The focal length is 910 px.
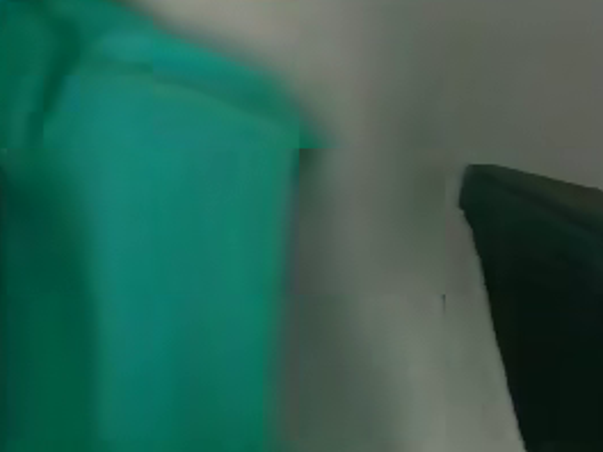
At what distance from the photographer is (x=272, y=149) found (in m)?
0.099

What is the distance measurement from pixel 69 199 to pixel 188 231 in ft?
0.043

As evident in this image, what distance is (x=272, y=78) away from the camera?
10.2 centimetres

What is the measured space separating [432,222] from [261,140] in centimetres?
2.1

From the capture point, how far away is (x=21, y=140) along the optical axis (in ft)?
0.309

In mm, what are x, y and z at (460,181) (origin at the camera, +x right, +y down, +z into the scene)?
(17, -5, 103)

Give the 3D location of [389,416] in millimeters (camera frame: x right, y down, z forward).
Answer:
(9, 20, 101)

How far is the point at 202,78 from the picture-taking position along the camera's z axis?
0.326ft

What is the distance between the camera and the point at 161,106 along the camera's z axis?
0.096 metres

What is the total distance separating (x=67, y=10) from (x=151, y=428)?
0.151 ft

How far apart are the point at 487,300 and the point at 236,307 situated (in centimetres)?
2.5

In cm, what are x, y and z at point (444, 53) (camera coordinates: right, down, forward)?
(1.6, -2.0, 10.4)

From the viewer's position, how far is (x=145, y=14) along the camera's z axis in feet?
0.334

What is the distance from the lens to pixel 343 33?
4.08 inches

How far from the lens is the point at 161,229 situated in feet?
0.311

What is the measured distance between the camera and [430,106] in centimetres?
10.4
